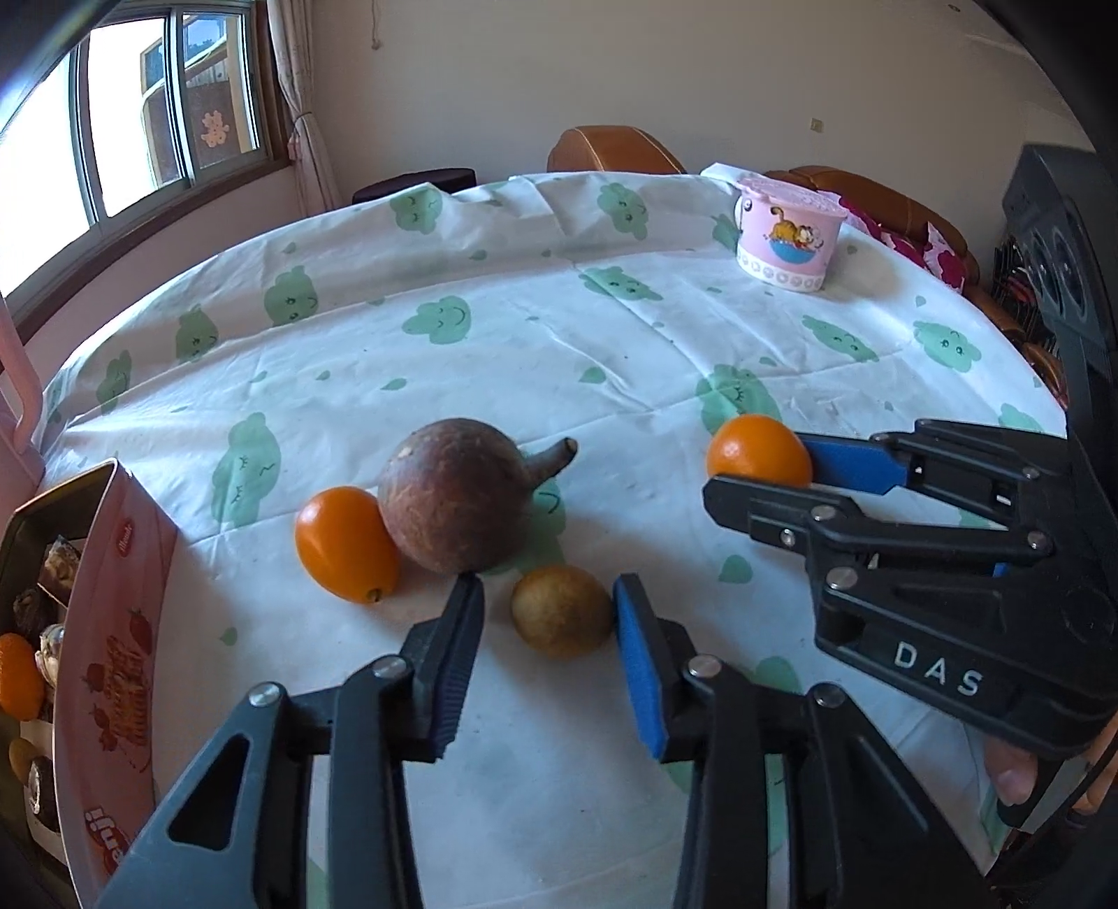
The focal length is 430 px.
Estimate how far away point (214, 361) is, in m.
0.235
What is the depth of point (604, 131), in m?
1.037
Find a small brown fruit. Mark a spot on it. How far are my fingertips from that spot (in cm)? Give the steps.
Where the fingertips would meet: pixel (546, 589), depth ~ 13.1 cm
Small brown fruit: pixel (560, 610), depth ~ 10.6 cm
Forward = object depth - fingertip depth = 10.6 - 13.1 = -2.5 cm
Right of the fingertips ~ 0.4 cm
Down from the fingertips ~ -0.1 cm
Total distance = sqrt(forward**2 + right**2 + down**2) = sqrt((-2.5)**2 + 0.4**2 + (-0.1)**2) = 2.5 cm
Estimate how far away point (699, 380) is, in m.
0.200
